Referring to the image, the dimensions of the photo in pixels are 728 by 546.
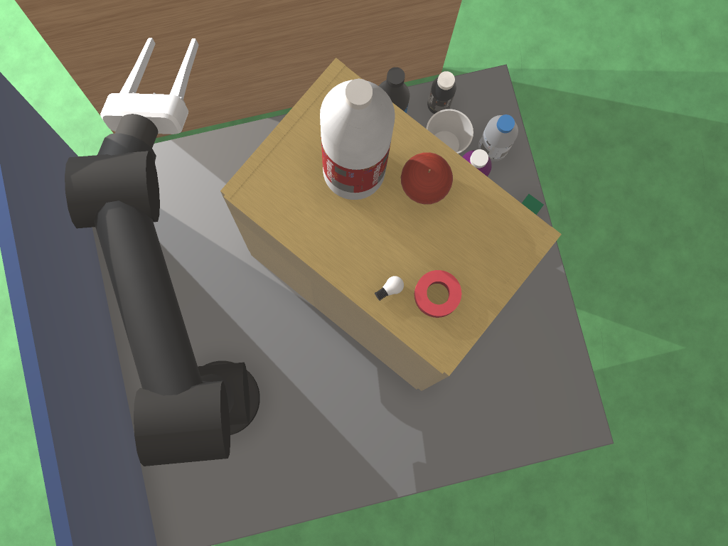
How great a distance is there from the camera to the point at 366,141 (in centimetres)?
111.1

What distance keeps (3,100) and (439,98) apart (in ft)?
2.48

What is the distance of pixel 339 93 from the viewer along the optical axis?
1.10 m

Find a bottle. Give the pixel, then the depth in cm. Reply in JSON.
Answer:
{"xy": [498, 136], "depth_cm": 171.4}

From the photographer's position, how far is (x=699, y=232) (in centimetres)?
252.8

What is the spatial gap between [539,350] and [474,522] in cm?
78.5

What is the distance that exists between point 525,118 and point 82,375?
59.59 inches

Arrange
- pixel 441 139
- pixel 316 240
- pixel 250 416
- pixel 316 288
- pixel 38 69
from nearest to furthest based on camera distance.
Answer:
1. pixel 316 240
2. pixel 316 288
3. pixel 250 416
4. pixel 441 139
5. pixel 38 69

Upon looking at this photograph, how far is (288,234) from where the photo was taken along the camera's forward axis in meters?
1.34

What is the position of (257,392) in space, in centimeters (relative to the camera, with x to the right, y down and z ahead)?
(-19.0, 21.2, 170.8)

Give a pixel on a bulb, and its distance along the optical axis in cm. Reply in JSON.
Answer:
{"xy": [390, 287], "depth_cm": 130.9}

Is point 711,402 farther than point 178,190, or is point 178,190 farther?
point 711,402

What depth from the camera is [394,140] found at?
1367 millimetres

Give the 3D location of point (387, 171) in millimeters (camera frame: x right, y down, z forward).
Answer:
(34, -143, 1359)

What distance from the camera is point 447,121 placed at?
1791mm

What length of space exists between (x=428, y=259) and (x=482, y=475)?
21.95 inches

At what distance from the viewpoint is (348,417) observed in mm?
1738

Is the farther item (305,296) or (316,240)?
(305,296)

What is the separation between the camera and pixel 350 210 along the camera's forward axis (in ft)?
4.42
